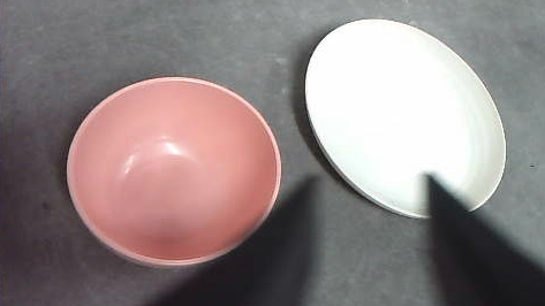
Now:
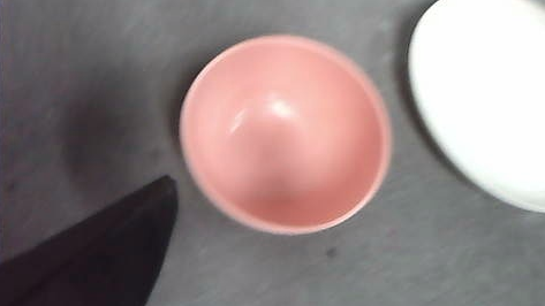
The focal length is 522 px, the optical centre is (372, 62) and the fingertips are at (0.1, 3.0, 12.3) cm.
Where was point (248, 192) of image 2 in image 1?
[141, 233]
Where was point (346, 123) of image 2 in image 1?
[242, 155]
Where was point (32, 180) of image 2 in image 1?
out of view
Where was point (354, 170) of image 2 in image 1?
[250, 198]
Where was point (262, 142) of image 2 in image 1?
[155, 183]
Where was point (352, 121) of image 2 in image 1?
[247, 152]
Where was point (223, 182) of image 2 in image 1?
[114, 225]
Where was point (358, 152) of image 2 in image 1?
[255, 181]
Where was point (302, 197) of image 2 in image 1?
[199, 230]
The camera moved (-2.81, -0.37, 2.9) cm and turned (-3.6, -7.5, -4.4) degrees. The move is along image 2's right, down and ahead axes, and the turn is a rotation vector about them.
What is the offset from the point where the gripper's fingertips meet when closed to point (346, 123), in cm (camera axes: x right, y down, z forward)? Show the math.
In image 1: (242, 155)
Lens distortion: small
Corrected for the turn = (242, 155) rotated by (3.6, 7.5, 4.4) degrees = (308, 112)
Shift in x = 308 - 346 = -38 px
Pixels from centre = 308 - 372 = -64 px
Depth = (focal length × move right - pixels from centre × move ahead) / shift = (522 × (-2.81) - (-64) × 2.9) / (-38) = (-1466.82 - (-185.6)) / (-38) = -1281.22 / (-38) = 33.7 cm
Right of the camera = (x - centre x) × depth / focal length = (346 - 372) × 33.7 / 522 = -1.7 cm
Down from the camera = (y - centre y) × depth / focal length = (123 - 62) × 33.7 / 522 = 3.9 cm
From the fingertips = (right, down, depth) - fingertips = (-1.7, 3.9, 33.7) - (0.1, 3.0, 12.3) = (-1.8, 0.9, 21.4) cm
Between the fingers? no
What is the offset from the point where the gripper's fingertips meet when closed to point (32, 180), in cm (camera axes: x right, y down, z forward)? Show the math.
In image 1: out of view, so can't triangulate
Depth ≈ 28.8 cm
Right of the camera ≈ -18.6 cm
Down from the camera ≈ 6.5 cm
From the fingertips = (right, down, depth) - fingertips = (-18.6, 6.5, 28.8) - (0.1, 3.0, 12.3) = (-18.7, 3.5, 16.5) cm
Between the fingers? no
